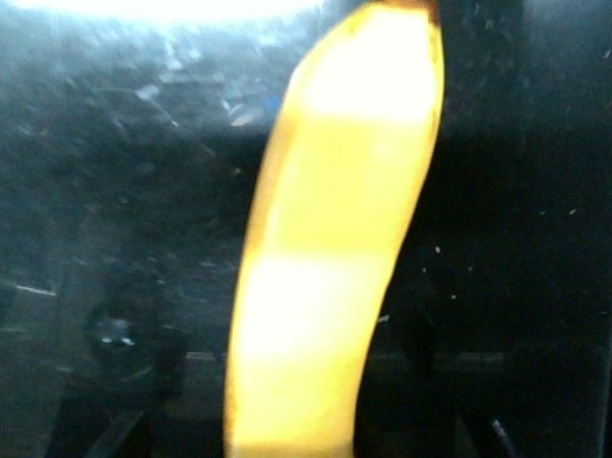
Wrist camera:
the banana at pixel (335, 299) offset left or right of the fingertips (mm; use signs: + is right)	10
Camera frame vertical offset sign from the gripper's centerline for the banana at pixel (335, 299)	up
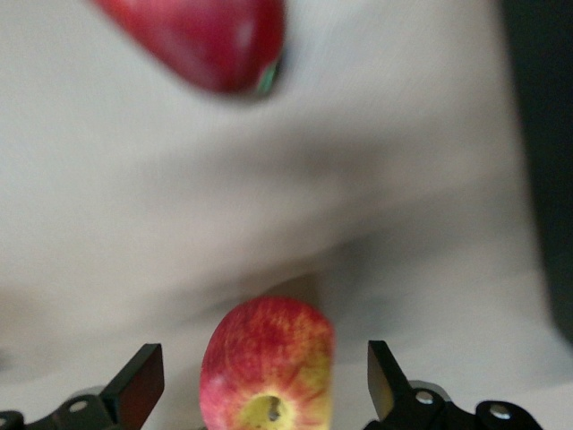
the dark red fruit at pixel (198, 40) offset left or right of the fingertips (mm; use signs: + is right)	-20
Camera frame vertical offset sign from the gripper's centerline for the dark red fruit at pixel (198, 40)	up
